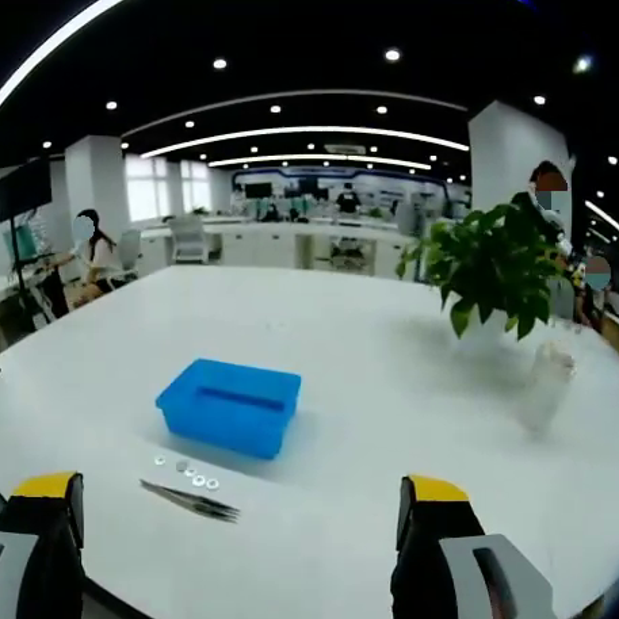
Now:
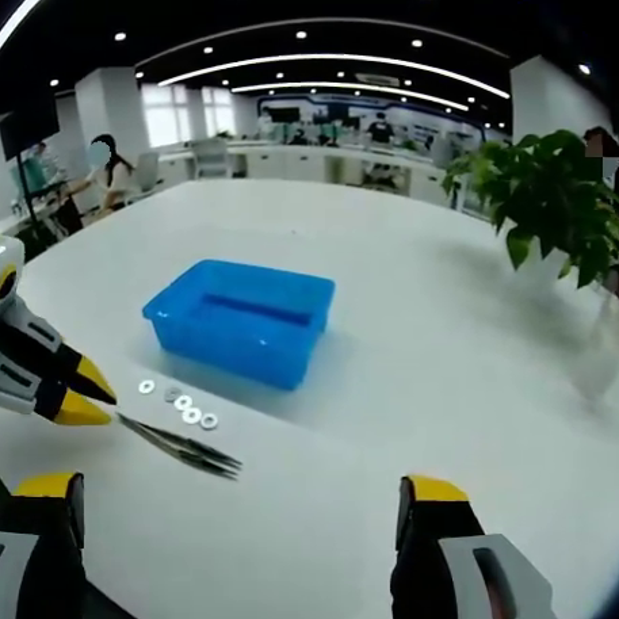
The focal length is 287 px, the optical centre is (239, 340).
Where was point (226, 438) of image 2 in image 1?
[226, 495]
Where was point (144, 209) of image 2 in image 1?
[133, 296]
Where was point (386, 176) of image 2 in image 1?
[354, 247]
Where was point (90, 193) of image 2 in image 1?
[73, 265]
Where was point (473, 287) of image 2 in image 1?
[423, 358]
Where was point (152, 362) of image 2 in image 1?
[163, 441]
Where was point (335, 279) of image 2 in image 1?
[301, 374]
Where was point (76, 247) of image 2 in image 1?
[74, 330]
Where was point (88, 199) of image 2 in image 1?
[71, 271]
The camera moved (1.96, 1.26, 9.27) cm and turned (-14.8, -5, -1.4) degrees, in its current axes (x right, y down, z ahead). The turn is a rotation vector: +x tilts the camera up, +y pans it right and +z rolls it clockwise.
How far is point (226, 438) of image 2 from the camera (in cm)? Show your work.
Match in image 1: (226, 495)
Lens distortion: too large to triangulate
Depth ~ 21.9 cm
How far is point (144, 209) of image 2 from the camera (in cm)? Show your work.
Match in image 1: (133, 296)
Lens distortion: too large to triangulate
Depth ~ 80.6 cm
